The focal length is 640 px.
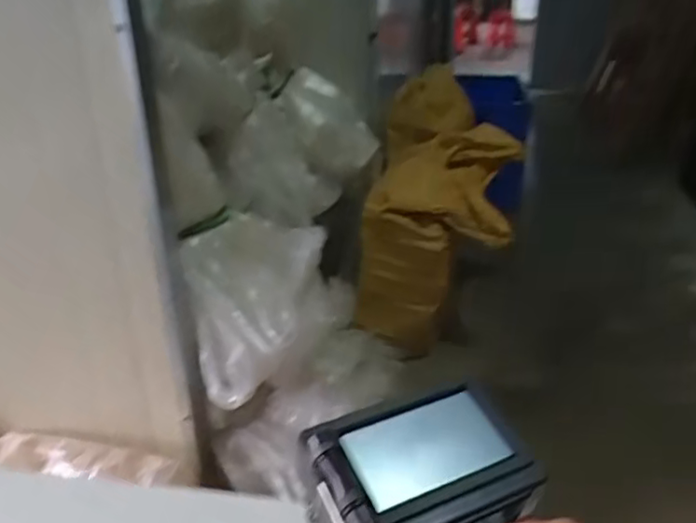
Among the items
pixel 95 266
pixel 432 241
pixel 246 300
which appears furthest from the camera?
pixel 432 241

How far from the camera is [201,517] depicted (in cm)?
49.3

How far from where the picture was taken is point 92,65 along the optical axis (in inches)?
35.72

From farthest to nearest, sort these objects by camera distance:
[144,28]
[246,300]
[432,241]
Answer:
[432,241] > [246,300] > [144,28]

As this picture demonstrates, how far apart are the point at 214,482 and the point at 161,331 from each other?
1.093 ft

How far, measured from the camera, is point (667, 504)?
4.926ft

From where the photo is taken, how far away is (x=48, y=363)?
1183 mm

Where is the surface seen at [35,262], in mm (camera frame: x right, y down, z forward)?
(-523, 2, 1067)

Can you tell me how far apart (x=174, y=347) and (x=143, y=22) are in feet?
1.73

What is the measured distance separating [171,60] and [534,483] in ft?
3.46

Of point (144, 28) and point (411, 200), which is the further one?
point (411, 200)

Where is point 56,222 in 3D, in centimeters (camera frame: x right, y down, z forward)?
(-47.0, -6.2, 102.6)

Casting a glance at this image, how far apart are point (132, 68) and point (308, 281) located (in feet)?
1.57

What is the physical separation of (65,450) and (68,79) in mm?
650

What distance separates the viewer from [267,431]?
123.4 cm

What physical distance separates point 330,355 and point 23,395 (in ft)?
2.12

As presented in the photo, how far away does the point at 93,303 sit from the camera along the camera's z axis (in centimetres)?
106.9

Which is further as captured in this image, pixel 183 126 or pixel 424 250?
pixel 424 250

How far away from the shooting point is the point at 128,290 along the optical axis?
1.06 meters

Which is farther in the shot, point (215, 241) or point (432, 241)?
point (432, 241)

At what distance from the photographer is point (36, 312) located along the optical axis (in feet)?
3.68

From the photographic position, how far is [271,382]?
1237 millimetres

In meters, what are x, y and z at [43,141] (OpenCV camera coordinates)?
(-0.466, -0.183, 0.973)
